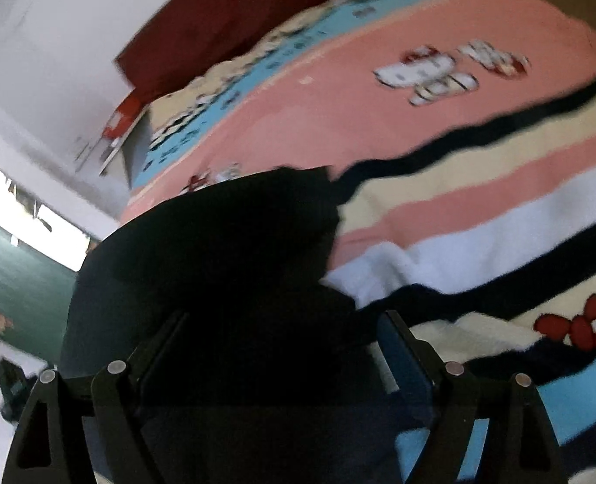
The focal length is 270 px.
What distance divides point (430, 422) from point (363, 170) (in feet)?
0.889

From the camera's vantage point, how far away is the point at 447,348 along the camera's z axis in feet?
0.494

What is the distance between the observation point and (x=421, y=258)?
0.655ft

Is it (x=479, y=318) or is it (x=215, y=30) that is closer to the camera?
(x=479, y=318)

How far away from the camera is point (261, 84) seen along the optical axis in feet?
2.258

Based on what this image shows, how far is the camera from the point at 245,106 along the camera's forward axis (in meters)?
0.652

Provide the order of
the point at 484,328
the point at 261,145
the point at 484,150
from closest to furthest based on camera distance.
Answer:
the point at 484,328, the point at 484,150, the point at 261,145

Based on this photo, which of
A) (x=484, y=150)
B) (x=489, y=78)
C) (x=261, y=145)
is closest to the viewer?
(x=484, y=150)

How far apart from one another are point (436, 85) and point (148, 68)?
145.4cm

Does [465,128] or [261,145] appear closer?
[465,128]

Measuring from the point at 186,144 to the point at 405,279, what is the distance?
870 mm

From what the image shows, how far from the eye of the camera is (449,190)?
0.708 feet

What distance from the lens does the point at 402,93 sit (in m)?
0.334

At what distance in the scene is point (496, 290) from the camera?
0.502 ft

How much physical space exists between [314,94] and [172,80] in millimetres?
1119

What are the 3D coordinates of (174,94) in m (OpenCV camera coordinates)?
(-0.639, -0.777, 1.149)

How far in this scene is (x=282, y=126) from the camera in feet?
1.552

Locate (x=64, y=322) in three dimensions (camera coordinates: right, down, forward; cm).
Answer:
(-173.1, 61.0, 136.5)

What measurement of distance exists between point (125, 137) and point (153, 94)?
0.311 m

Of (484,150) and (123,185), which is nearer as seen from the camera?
(484,150)

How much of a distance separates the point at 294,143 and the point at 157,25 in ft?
4.187

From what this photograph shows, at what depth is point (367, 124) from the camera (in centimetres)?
34.0

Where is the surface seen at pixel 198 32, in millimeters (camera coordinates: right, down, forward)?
(-476, -1038, 954)
